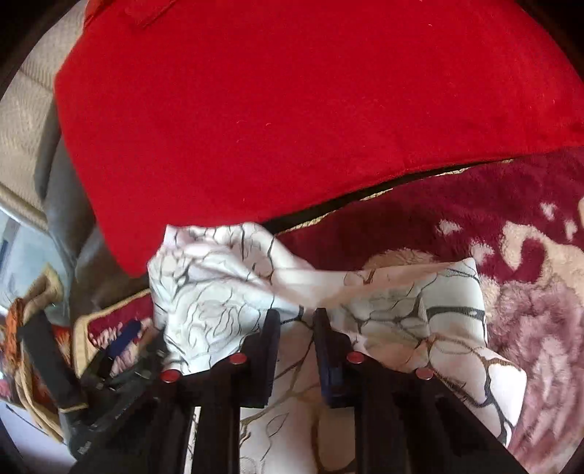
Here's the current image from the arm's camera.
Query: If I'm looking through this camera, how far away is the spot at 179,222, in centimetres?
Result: 23.8 cm or so.
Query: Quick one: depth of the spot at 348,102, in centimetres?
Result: Roughly 14.0 cm from the viewpoint.
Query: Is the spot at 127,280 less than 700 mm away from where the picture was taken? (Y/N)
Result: Y.
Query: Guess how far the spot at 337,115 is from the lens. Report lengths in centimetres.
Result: I'd say 14.9 cm.
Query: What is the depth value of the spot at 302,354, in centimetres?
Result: About 11.6 cm from the camera.
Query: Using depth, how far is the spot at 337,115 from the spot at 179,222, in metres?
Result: Around 0.203 m, point to point.
